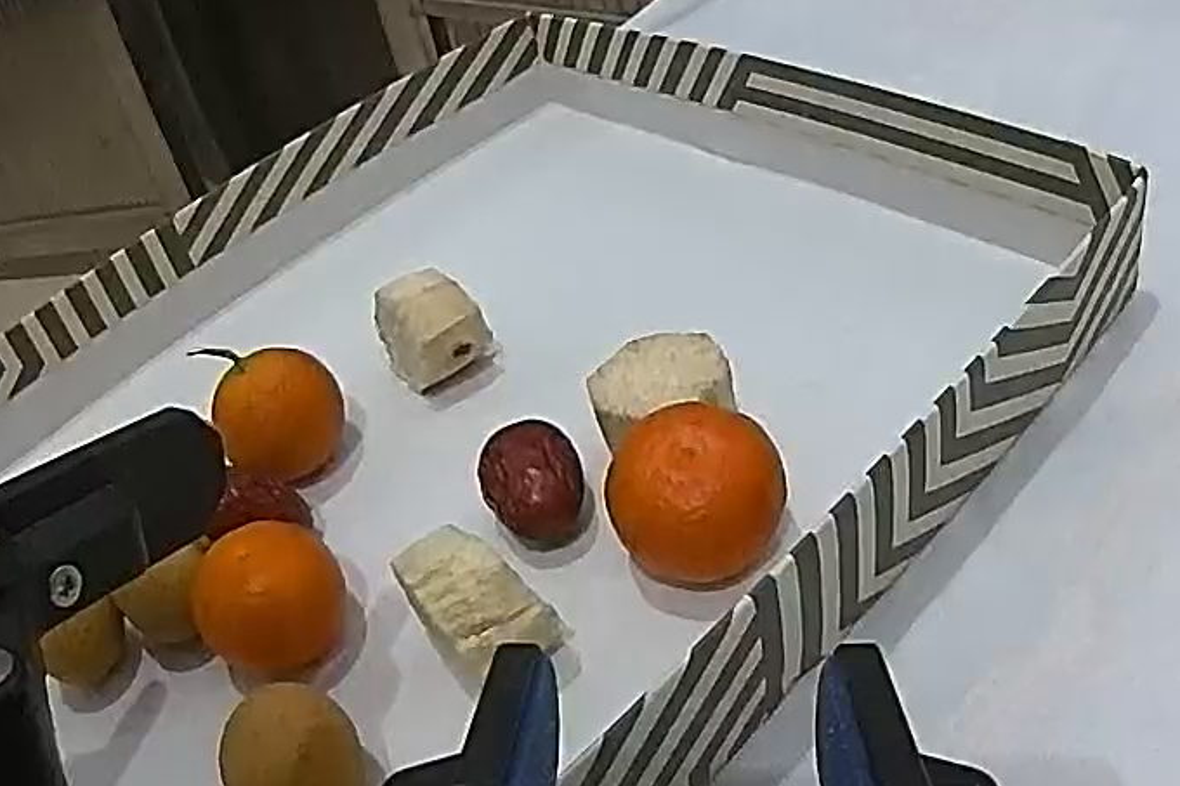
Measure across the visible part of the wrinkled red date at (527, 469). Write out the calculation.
Physical size: about 2.7 cm
Endpoints: (505, 426), (563, 541)
Apparent size = sqrt((563 - 505)^2 + (541 - 426)^2) = 129 px
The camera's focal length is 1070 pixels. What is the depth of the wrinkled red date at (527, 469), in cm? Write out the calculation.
Depth = focal length * physical size / apparent size = 1070 * 2.7 / 129 = 22.4 cm
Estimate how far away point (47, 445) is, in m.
0.278
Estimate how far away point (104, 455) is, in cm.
12.3
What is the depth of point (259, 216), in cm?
31.0
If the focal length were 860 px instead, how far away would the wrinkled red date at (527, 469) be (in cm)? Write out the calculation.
Depth = focal length * physical size / apparent size = 860 * 2.7 / 129 = 18.0 cm
